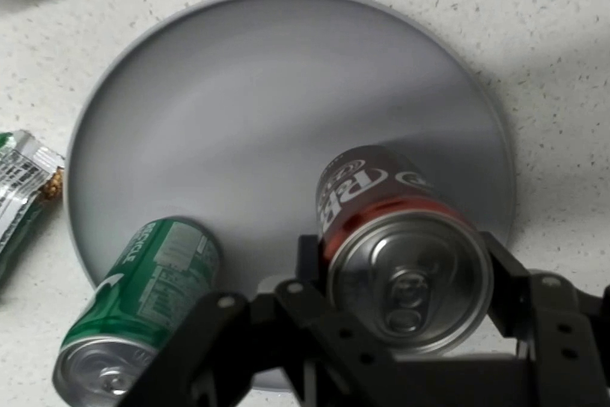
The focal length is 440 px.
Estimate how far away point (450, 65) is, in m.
0.234
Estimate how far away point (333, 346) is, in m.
0.089
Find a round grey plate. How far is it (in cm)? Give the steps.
Location: (262, 91)
Opposite edges: (70, 146), (509, 146)
Apparent span = 509 - 70 = 439 px
Real span ≈ 24.5 cm
Distance from the camera = focal length * real span / apparent span = 440 * 24.5 / 439 = 24.6 cm
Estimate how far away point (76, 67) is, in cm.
23.5
